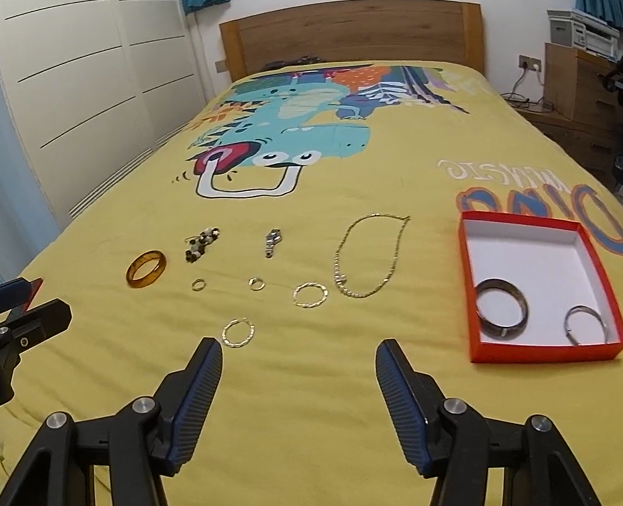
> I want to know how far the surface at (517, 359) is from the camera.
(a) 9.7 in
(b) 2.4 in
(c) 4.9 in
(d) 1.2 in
(a) 9.7 in
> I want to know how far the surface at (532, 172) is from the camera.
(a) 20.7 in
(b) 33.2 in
(a) 20.7 in
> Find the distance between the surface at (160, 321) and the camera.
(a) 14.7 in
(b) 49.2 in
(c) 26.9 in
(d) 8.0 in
(a) 14.7 in
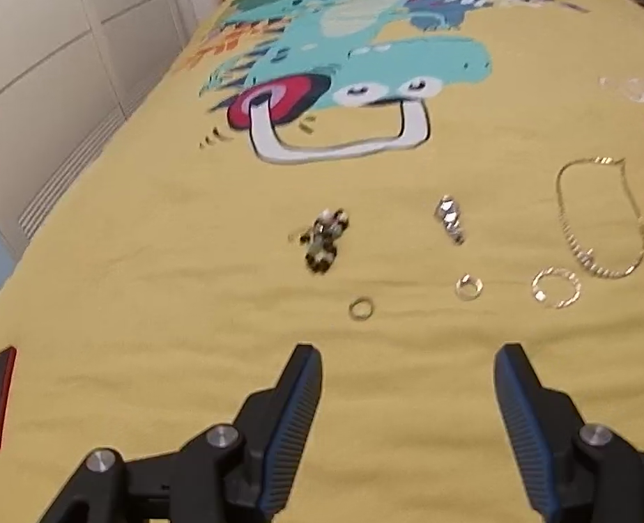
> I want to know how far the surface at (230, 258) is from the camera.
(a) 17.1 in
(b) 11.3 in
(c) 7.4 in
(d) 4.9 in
(a) 17.1 in
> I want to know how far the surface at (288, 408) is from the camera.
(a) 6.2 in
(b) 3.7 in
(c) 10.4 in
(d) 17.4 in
(b) 3.7 in
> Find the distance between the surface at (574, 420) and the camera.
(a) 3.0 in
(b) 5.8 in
(a) 3.0 in
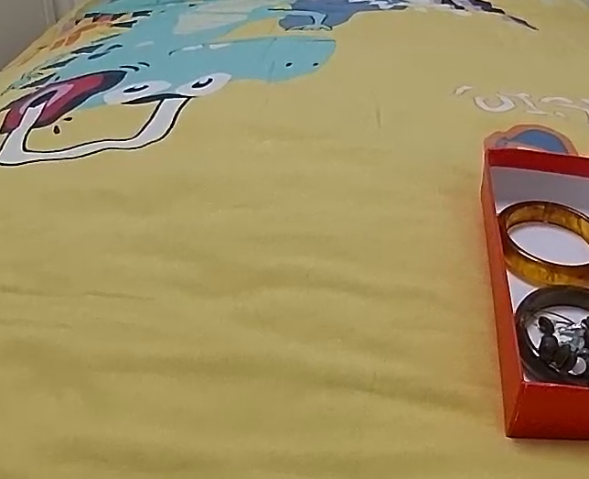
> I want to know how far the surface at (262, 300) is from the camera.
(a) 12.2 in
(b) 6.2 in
(a) 12.2 in
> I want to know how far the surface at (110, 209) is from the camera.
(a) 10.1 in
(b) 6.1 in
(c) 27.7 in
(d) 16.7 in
(d) 16.7 in
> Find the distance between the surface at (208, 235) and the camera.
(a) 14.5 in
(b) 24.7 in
(a) 14.5 in
